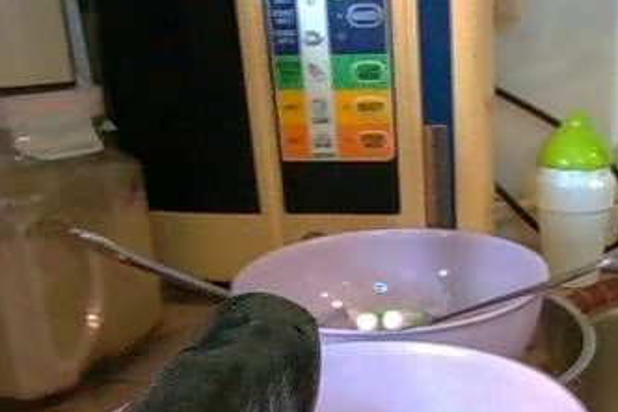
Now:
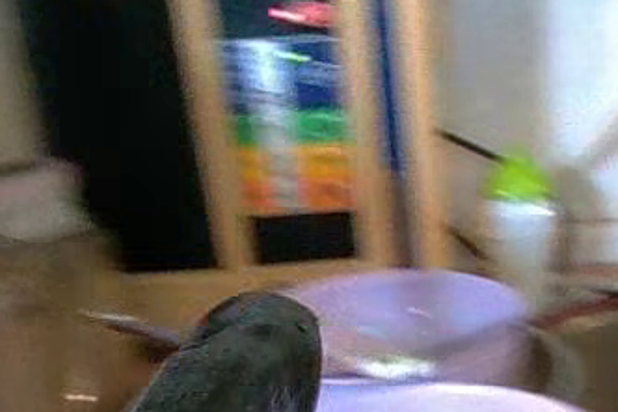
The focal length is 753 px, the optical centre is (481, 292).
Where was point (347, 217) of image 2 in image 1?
[386, 170]
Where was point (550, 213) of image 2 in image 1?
[605, 186]
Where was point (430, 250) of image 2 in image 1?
[472, 213]
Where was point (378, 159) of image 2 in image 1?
[424, 112]
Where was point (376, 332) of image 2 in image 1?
[395, 291]
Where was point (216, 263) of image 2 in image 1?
[251, 208]
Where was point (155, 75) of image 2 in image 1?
[204, 10]
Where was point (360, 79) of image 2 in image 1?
[410, 26]
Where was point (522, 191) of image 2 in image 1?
[577, 159]
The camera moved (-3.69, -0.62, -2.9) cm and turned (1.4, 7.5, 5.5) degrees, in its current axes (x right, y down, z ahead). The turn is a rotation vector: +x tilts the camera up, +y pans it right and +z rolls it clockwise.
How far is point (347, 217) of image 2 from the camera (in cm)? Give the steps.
In image 1: (386, 170)
Lens distortion: small
With the camera's turn undone = (386, 170) rotated by (-1.4, -7.5, -5.5) degrees = (273, 201)
Disparity in x = 273 - 347 = -74 px
Pixels from centre = 273 - 481 = -208 px
Depth = (focal length * move right - pixels from centre * move ahead) / disparity = (753 * (-3.69) - (-208) * (-2.9)) / (-74) = (-2778.57 - 603.2) / (-74) = -3381.77 / (-74) = 45.7 cm
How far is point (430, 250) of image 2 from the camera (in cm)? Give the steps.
In image 1: (472, 213)
Lens distortion: small
With the camera's turn undone = (472, 213) rotated by (-1.4, -7.5, -5.5) degrees = (366, 237)
Disparity in x = 366 - 430 = -64 px
Pixels from centre = 366 - 481 = -115 px
Depth = (focal length * move right - pixels from centre * move ahead) / disparity = (753 * (-3.69) - (-115) * (-2.9)) / (-64) = (-2778.57 - 333.5) / (-64) = -3112.07 / (-64) = 48.6 cm
